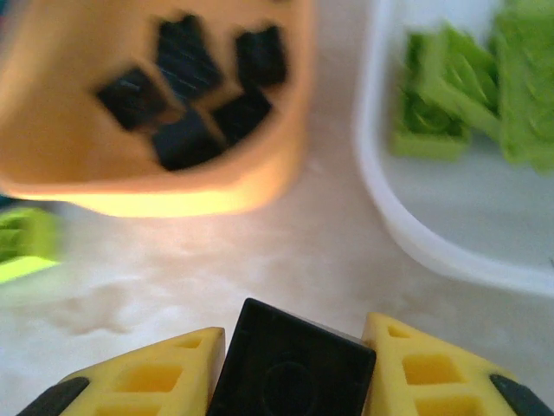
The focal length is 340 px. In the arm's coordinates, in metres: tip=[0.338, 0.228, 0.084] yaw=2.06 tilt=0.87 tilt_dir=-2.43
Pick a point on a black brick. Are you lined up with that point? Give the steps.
Black brick: pixel (290, 365)
Where the gripper would land if lowered straight down: (279, 340)
Error right in the picture ≈ 0.007 m
Error up in the picture ≈ -0.005 m
Picture right, in the arm's axes = (cos(yaw), sin(yaw)) = (cos(2.06), sin(2.06)) = (-0.470, 0.883)
Picture up, in the arm's axes = (-sin(yaw), cos(yaw)) = (-0.883, -0.470)
Move = error right × picture right + error up × picture up = 0.007 × (-0.470, 0.883) + (-0.005) × (-0.883, -0.470) = (0.001, 0.009) m
Goal = tip + move = (0.338, 0.228) + (0.001, 0.009) = (0.339, 0.237) m
Length of the move = √(0.001² + 0.009²) = 0.009 m
Lined up (within 0.02 m)? 0.009 < 0.02, so yes
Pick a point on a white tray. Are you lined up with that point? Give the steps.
White tray: pixel (407, 235)
Where the gripper would land if lowered straight down: (279, 340)
Error right in the picture ≈ 0.038 m
Error up in the picture ≈ 0.029 m
Picture right, in the arm's axes = (cos(yaw), sin(yaw)) = (cos(2.06), sin(2.06)) = (-0.470, 0.883)
Picture up, in the arm's axes = (-sin(yaw), cos(yaw)) = (-0.883, -0.470)
Move = error right × picture right + error up × picture up = 0.038 × (-0.470, 0.883) + 0.029 × (-0.883, -0.470) = (-0.043, 0.020) m
Goal = tip + move = (0.338, 0.228) + (-0.043, 0.020) = (0.295, 0.248) m
Length of the move = √((-0.043)² + 0.020²) = 0.047 m
Lined up (within 0.02 m)? 0.047 ≥ 0.02, so no
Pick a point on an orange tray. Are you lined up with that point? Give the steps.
Orange tray: pixel (174, 204)
Where the gripper would land if lowered straight down: (279, 340)
Error right in the picture ≈ -0.050 m
Error up in the picture ≈ 0.055 m
Picture right, in the arm's axes = (cos(yaw), sin(yaw)) = (cos(2.06), sin(2.06)) = (-0.470, 0.883)
Picture up, in the arm's axes = (-sin(yaw), cos(yaw)) = (-0.883, -0.470)
Move = error right × picture right + error up × picture up = -0.050 × (-0.470, 0.883) + 0.055 × (-0.883, -0.470) = (-0.025, -0.070) m
Goal = tip + move = (0.338, 0.228) + (-0.025, -0.070) = (0.313, 0.158) m
Length of the move = √((-0.025)² + (-0.070)²) = 0.074 m
Lined up (within 0.02 m)? 0.074 ≥ 0.02, so no
